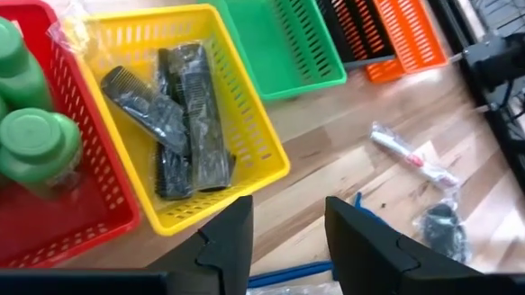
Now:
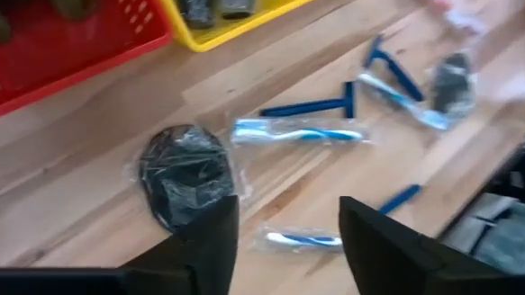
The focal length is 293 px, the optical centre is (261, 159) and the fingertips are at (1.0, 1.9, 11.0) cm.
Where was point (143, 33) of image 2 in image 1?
[115, 213]
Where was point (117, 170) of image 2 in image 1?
out of view
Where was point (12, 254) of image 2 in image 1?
out of view
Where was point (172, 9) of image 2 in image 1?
[143, 194]
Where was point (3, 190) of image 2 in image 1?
out of view
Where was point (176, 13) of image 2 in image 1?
[148, 196]
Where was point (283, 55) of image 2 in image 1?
[262, 219]
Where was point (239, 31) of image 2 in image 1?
[210, 210]
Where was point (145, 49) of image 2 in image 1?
[114, 234]
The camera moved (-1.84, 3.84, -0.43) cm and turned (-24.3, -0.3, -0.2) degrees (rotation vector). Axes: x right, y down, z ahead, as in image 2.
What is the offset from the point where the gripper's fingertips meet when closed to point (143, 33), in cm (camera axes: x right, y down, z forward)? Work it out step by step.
Same point in image 1: (115, 213)
Lens distortion: small
With the camera's turn undone = (115, 213) rotated by (24.3, 0.3, 0.2) degrees = (115, 86)
Disparity in y = 86 - 33 = 53 px
Pixels from centre = 86 - 159 = -73 px
Depth = (focal length * move down - pixels from centre * move ahead) / disparity = (293 * 3.84 - (-73) * (-0.43)) / 53 = (1125.12 - 31.39) / 53 = 1093.73 / 53 = 20.6 cm
Right of the camera = (x - centre x) * depth / focal length = (143 - 261) * 20.6 / 293 = -8.3 cm
Down from the camera = (y - centre y) * depth / focal length = (33 - 159) * 20.6 / 293 = -8.9 cm
From the fingertips = (right, down, depth) - fingertips = (-8.3, -8.9, 20.6) - (1.0, 1.9, 11.0) = (-9.3, -10.8, 9.6) cm
Is that point where the fingertips would close? no
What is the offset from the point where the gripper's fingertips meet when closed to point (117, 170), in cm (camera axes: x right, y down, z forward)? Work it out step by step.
Same point in image 1: out of view, so can't triangulate
Estimated depth ~ 22.7 cm
Right of the camera = (x - centre x) * depth / focal length = (117 - 261) * 22.7 / 293 = -11.2 cm
Down from the camera = (y - centre y) * depth / focal length = (170 - 159) * 22.7 / 293 = 0.9 cm
From the fingertips = (right, down, depth) - fingertips = (-11.2, 0.9, 22.7) - (1.0, 1.9, 11.0) = (-12.2, -1.0, 11.7) cm
Is that point where the fingertips would close? no
